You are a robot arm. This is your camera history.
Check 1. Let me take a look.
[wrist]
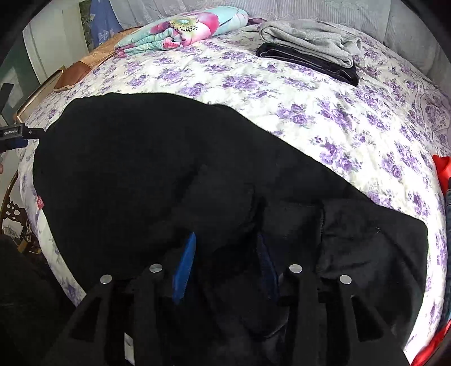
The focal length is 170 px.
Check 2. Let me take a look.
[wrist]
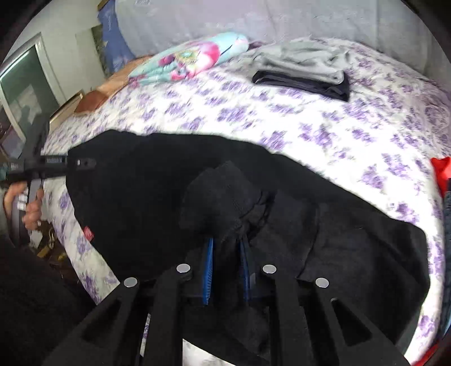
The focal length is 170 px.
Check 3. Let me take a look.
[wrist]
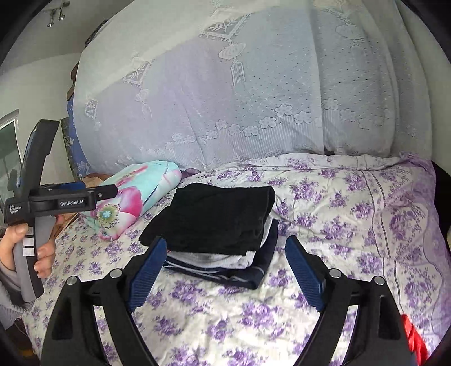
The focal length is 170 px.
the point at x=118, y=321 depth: 4.3 centimetres
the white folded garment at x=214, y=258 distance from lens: 29.1 centimetres
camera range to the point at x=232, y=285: 29.5 centimetres
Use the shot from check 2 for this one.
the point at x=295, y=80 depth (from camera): 34.6 centimetres
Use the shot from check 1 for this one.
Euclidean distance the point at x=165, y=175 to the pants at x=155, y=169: 1.2 centimetres
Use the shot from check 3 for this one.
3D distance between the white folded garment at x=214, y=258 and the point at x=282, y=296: 14.5 centimetres
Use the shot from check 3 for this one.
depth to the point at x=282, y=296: 25.8 centimetres
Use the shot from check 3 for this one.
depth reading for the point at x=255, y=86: 43.6 centimetres
